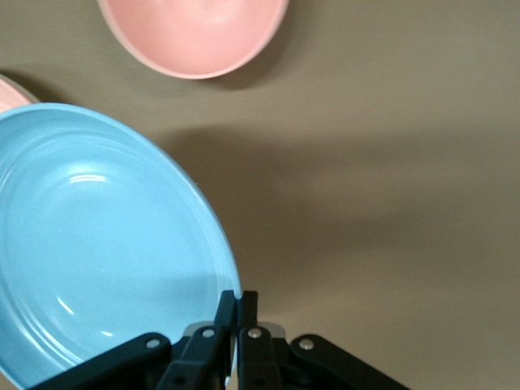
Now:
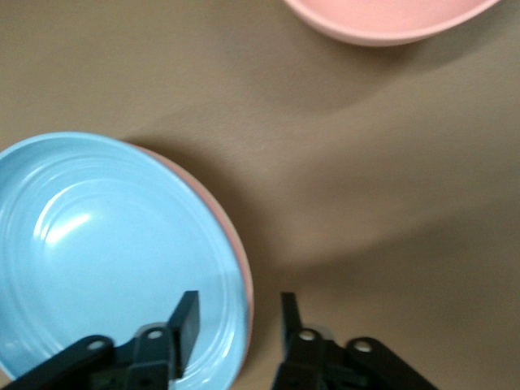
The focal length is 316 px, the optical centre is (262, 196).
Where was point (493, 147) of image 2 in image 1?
[251, 150]
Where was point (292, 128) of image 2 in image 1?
[133, 101]
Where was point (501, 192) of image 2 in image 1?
[250, 178]
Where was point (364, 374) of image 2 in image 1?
on the gripper
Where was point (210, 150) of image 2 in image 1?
[75, 98]
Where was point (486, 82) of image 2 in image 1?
[256, 109]
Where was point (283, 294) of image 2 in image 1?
on the gripper
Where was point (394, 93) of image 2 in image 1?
[201, 98]
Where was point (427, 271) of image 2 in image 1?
hidden
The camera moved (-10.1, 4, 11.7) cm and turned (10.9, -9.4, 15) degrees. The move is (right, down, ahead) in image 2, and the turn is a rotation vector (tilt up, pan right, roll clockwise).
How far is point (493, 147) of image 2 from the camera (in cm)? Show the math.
Match in image 1: (251, 150)
Lens distortion: small
Without the rotation = (251, 150) rotated by (-10.9, 9.4, -15) degrees = (299, 207)
Disparity in x = 299 − 493 = -194 px
Pixels from centre = 299 − 262 = 37 px
Depth = (focal length × move right − pixels from centre × move ahead) / disparity = (316 × (-10.1) − 37 × 11.7) / (-194) = (-3191.6 − 432.9) / (-194) = -3624.5 / (-194) = 18.7 cm
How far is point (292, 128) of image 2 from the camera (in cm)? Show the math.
Match in image 1: (133, 101)
Lens distortion: small
Without the rotation = (133, 101) rotated by (-10.9, 9.4, -15) degrees = (182, 193)
Disparity in x = 182 − 292 = -110 px
Pixels from centre = 182 − 262 = -80 px
Depth = (focal length × move right − pixels from centre × move ahead) / disparity = (316 × (-10.1) − (-80) × 11.7) / (-110) = (-3191.6 − (-936)) / (-110) = -2255.6 / (-110) = 20.5 cm
